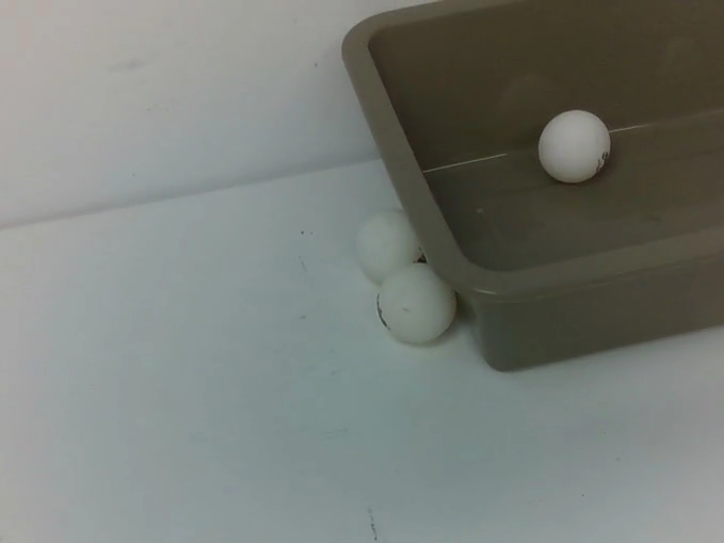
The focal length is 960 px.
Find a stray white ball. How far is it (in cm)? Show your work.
Location: (576, 137)
Endpoints: (548, 172), (600, 120)
Apparent span = √((600 − 548)² + (172 − 120)²) = 74 px
Physical span ≈ 3.9 cm
Distance from the camera = focal length × physical span ÷ apparent span = 960 × 3.9 ÷ 74 = 50.6 cm
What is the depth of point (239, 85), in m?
0.535
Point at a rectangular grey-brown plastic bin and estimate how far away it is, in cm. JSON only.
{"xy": [665, 249], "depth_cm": 39.4}
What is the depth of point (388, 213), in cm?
49.5
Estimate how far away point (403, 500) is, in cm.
42.9
